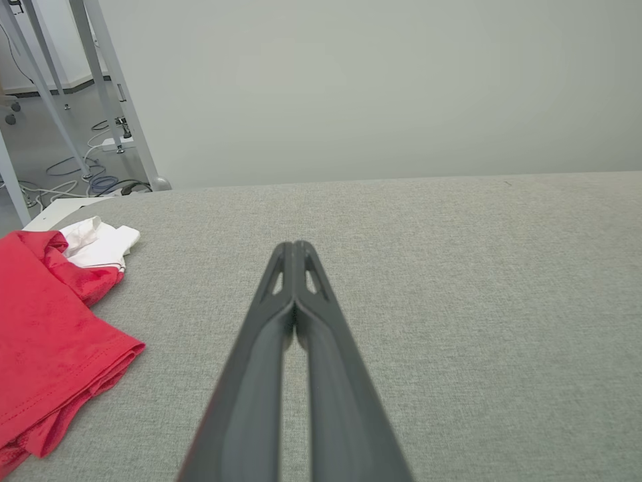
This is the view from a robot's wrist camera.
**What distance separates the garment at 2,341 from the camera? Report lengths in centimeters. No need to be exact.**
The garment at 2,341 sits about 20cm away.

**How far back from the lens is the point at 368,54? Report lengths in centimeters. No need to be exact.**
I'd say 56cm.

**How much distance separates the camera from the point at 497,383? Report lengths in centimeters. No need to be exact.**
Around 23cm.

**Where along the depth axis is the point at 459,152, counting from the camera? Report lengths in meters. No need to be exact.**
0.67m or so.

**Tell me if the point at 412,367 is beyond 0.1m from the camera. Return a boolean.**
True

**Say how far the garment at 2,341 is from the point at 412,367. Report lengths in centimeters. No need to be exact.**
They're about 29cm apart.

